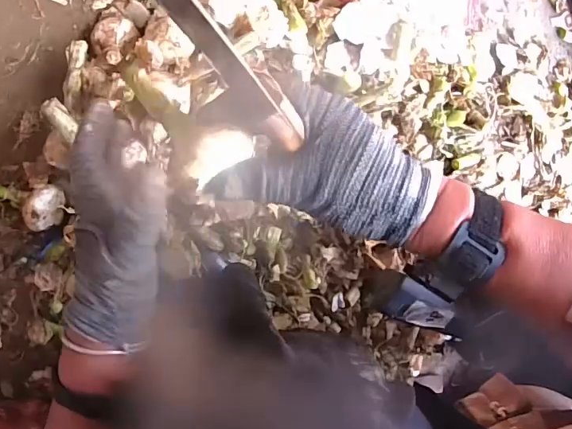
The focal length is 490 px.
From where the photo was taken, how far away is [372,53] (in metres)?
0.504

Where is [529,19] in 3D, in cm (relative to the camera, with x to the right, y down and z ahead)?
(34.8, -27.4, 59.1)

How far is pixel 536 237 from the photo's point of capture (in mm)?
270

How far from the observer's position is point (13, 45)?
466 millimetres

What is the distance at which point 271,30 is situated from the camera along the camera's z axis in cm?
46.1

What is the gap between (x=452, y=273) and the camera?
0.288 meters

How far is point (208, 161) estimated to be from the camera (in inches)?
10.80

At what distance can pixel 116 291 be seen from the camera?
273 mm

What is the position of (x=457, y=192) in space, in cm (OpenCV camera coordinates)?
(10.5, -1.4, 28.6)

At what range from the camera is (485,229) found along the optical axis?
27.4cm

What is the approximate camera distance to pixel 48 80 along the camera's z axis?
48.2 centimetres
